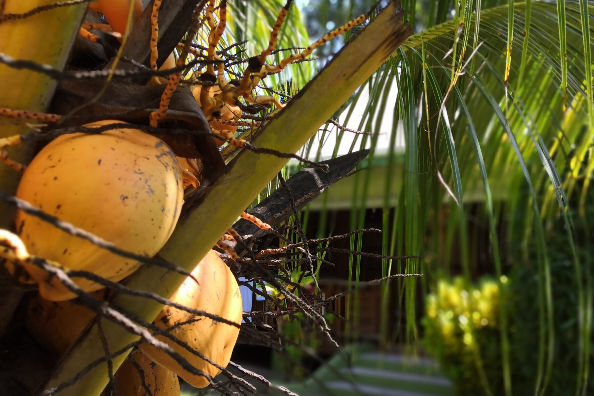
- Judging by the image, how wide do you think the large orange coconut at (99, 204) is? Measure in inches. Number only.
= 7.5
- please estimate depth for the large orange coconut at (99, 204)
Measure in inches. Number only.
= 42.4
